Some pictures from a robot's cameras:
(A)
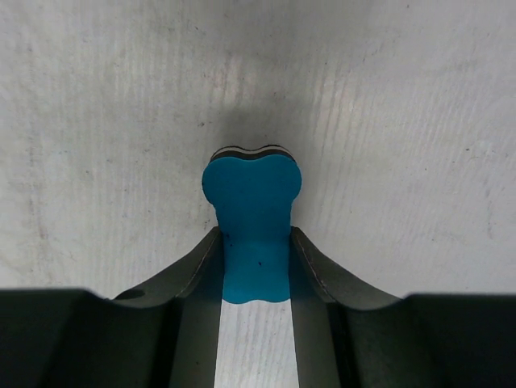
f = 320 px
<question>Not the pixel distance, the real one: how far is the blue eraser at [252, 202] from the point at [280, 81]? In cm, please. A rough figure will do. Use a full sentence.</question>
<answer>The blue eraser at [252, 202] and the point at [280, 81] are 6 centimetres apart.</answer>
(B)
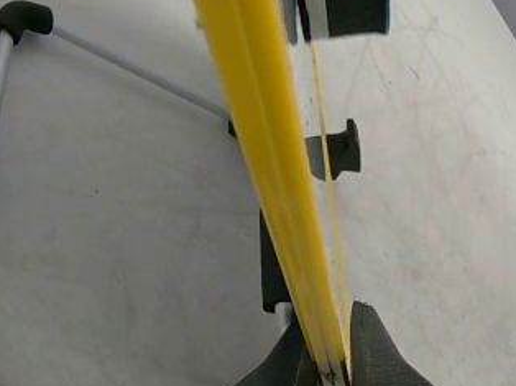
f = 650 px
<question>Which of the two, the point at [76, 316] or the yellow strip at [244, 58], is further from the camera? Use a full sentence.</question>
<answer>As for the point at [76, 316] and the yellow strip at [244, 58], the farther away is the point at [76, 316].</answer>
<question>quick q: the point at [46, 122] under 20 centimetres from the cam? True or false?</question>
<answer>False</answer>
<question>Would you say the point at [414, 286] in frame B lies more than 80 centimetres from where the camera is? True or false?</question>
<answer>False</answer>
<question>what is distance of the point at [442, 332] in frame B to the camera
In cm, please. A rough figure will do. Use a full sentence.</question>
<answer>The distance from the camera to the point at [442, 332] in frame B is 36 centimetres.</answer>
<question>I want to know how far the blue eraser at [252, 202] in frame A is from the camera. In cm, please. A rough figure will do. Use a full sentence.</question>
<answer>In camera coordinates, the blue eraser at [252, 202] in frame A has a depth of 13 centimetres.</answer>
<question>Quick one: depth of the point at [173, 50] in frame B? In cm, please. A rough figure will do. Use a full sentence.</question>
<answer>In camera coordinates, the point at [173, 50] in frame B has a depth of 33 centimetres.</answer>
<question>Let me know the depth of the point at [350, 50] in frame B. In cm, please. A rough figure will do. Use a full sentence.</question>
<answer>The range from the camera to the point at [350, 50] in frame B is 45 centimetres.</answer>
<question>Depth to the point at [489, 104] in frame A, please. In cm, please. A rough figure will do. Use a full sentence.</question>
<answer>By my estimate, the point at [489, 104] in frame A is 15 centimetres from the camera.</answer>
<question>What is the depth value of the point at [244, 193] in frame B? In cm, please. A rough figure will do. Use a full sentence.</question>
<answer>By my estimate, the point at [244, 193] in frame B is 31 centimetres from the camera.</answer>
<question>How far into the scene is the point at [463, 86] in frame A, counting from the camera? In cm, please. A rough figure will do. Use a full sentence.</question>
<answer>The camera sees the point at [463, 86] in frame A at a depth of 15 centimetres.</answer>
